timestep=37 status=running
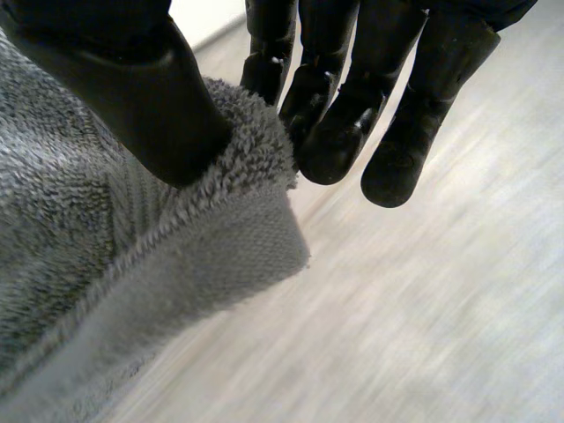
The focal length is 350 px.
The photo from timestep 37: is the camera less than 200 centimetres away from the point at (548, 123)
Yes
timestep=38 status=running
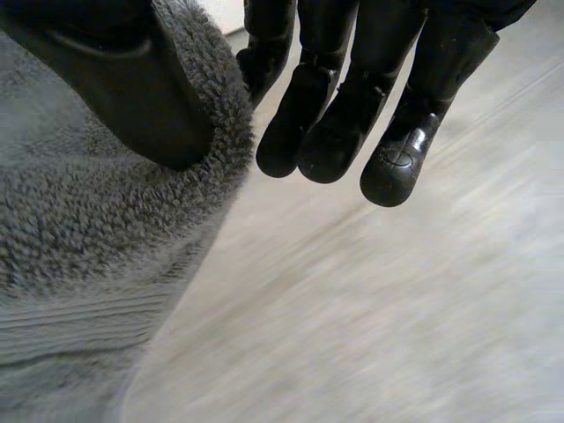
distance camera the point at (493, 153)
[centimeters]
Estimated at 70.5 centimetres.
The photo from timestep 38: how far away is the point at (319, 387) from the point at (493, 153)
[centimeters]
roughly 57.0 centimetres
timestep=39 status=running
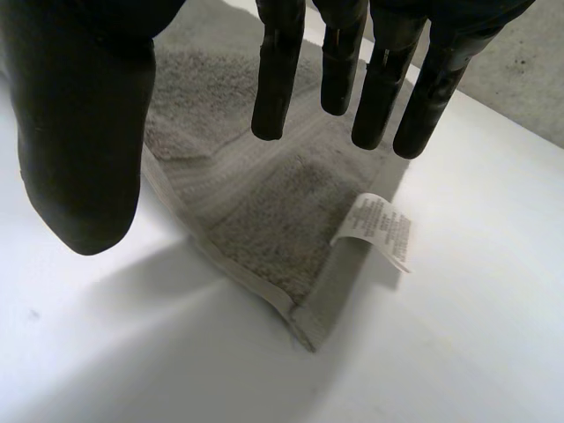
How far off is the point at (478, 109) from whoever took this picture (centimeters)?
It's 55.1 centimetres away.
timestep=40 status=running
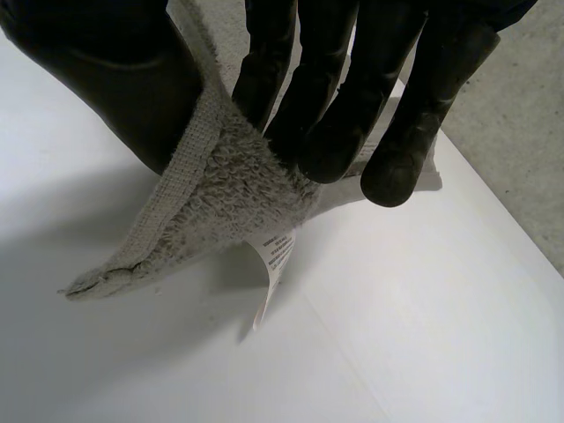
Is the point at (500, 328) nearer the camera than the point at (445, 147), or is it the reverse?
The point at (500, 328) is closest.
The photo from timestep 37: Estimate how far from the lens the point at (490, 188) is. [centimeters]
I'd say 64.1 centimetres.
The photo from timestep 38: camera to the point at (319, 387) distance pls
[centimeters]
I'd estimate 49.0 centimetres.
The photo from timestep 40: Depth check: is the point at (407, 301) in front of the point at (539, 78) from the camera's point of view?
Yes
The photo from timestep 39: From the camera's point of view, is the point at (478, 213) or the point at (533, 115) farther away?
The point at (533, 115) is further away.
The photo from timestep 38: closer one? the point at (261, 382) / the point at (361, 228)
The point at (261, 382), by the look of it.
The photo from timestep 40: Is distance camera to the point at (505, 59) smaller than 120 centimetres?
Yes
